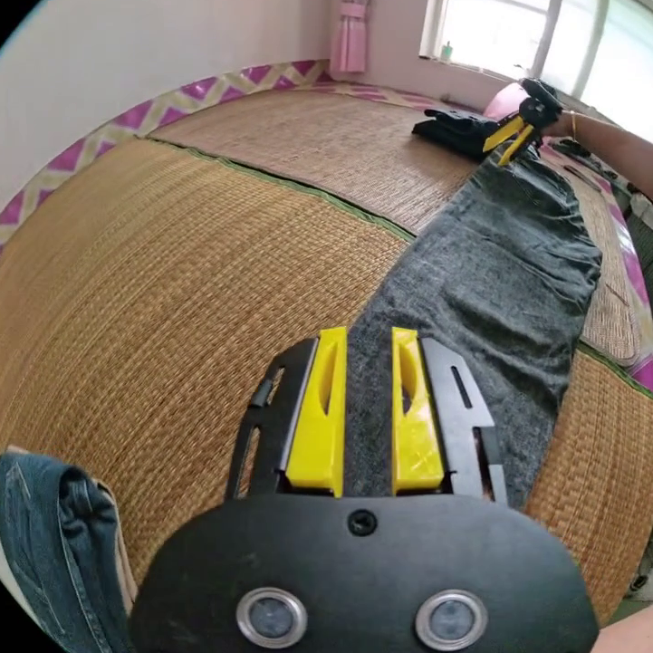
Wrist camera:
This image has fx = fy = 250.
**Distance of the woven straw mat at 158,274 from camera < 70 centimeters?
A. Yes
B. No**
A

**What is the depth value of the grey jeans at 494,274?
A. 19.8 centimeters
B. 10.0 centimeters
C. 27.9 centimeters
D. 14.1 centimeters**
C

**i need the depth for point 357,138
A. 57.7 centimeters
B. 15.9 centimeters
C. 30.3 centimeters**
A

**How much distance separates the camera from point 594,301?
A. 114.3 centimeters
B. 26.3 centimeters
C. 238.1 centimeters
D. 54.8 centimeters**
B

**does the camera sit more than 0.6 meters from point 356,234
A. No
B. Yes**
A

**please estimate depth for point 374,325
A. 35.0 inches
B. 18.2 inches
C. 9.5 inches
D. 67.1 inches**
C

